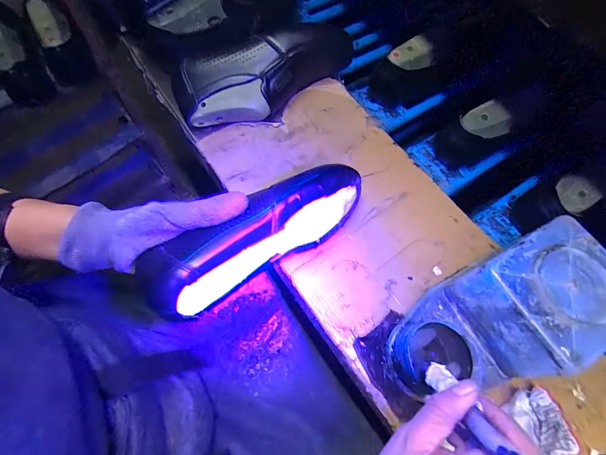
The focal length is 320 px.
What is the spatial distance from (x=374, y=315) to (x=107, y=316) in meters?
0.32

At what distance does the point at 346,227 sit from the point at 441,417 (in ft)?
0.77

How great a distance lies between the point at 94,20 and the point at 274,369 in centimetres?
63.1

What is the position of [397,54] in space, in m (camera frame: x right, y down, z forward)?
(0.136, -0.247, 0.462)

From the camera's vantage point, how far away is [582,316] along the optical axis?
10.11 inches

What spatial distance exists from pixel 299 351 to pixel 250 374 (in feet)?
0.27

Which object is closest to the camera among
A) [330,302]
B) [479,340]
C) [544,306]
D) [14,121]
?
[544,306]

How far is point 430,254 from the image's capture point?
1.296 ft

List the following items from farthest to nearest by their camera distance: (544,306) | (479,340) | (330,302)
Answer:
(330,302), (479,340), (544,306)

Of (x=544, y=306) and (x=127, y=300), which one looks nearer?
(x=544, y=306)

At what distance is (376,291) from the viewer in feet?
1.22

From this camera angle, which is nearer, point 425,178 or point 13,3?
point 425,178

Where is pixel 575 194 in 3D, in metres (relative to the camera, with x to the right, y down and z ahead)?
(0.325, -0.039, 0.386)

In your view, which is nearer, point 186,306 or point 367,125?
point 186,306

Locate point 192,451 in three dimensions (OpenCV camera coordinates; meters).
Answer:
(-0.128, 0.258, 0.373)

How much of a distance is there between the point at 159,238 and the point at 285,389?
1.036ft

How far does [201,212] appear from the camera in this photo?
28.9 cm

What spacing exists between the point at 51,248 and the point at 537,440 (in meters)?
0.48

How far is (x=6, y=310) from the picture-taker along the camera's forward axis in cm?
24.0

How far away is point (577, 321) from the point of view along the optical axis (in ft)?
0.83

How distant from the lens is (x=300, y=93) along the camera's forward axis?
0.49 meters

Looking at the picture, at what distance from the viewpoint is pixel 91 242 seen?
29.5cm

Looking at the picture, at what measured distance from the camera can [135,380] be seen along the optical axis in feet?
1.14
